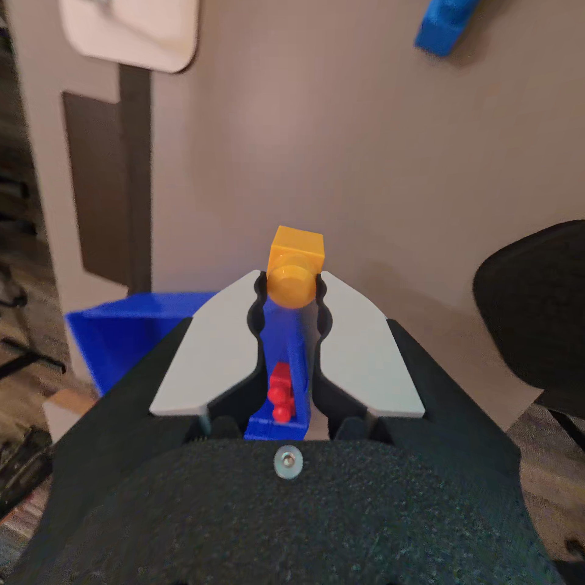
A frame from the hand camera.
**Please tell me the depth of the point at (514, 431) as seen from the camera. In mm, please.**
1118

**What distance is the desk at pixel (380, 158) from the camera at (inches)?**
10

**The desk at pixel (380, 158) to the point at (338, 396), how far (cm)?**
27

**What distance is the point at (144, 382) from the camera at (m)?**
0.07

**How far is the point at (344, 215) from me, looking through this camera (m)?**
0.29

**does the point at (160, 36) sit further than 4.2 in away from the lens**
Yes

